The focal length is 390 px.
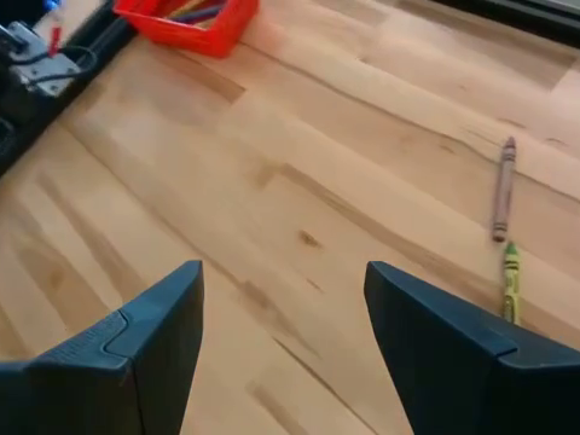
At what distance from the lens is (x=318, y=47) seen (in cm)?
42.5

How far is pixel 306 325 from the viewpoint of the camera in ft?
1.06

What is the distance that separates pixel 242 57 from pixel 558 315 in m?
0.39

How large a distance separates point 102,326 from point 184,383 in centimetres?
2.6

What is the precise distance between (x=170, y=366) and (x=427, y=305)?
2.01 inches

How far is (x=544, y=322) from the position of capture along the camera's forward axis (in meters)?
0.29

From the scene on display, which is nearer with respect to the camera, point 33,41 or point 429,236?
point 429,236

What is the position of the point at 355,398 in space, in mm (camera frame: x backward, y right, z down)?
(-296, 49, 135)

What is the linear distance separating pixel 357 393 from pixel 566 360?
0.26 metres

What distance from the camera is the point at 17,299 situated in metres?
0.39

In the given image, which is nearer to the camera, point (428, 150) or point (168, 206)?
point (428, 150)

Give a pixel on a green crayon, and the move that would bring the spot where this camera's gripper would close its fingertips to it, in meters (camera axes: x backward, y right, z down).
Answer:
(509, 280), offset (-0.193, 0.161, 0.029)

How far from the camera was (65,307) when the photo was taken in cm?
37.8

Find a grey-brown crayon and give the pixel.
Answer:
(503, 191)

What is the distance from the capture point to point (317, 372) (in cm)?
30.8

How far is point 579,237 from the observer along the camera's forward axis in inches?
12.00

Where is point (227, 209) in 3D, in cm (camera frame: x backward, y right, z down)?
(-37.8, -6.1, -0.8)

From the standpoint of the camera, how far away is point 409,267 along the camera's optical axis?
322mm

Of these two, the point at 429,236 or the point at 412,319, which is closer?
the point at 412,319
